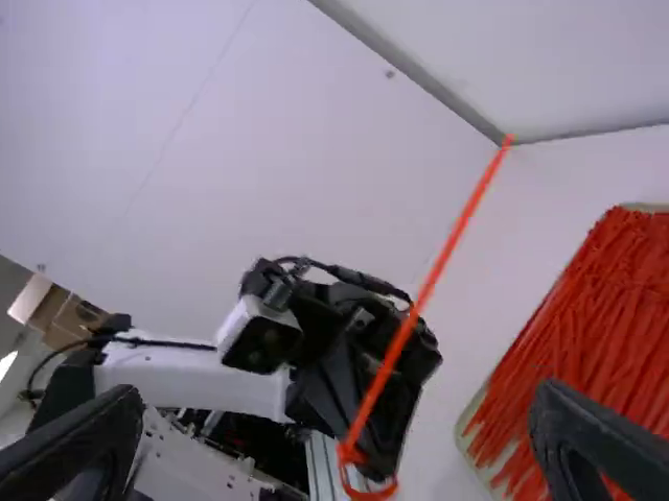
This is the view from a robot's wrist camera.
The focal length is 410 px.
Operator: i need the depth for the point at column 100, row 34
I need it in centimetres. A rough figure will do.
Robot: 78 cm
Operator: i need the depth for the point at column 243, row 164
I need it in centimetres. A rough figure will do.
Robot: 85 cm
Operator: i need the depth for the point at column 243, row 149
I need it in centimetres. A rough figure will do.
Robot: 85 cm
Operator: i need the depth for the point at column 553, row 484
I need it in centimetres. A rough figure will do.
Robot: 9 cm
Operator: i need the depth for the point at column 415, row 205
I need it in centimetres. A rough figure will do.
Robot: 91 cm
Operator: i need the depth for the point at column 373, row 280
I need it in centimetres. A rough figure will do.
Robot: 34 cm
